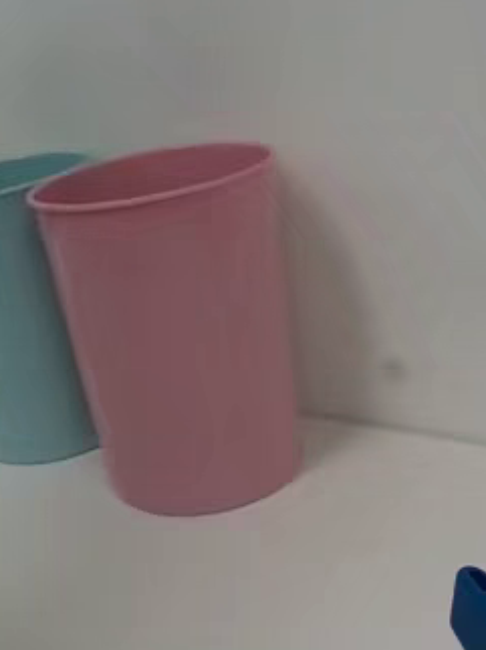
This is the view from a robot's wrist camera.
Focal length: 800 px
> camera to point 117,315 distance pls
47.8 cm.
> Between point 117,315 and point 341,231, what's the distance?
18.2 cm.
> Quick one: depth of point 55,499?
57.8 cm.
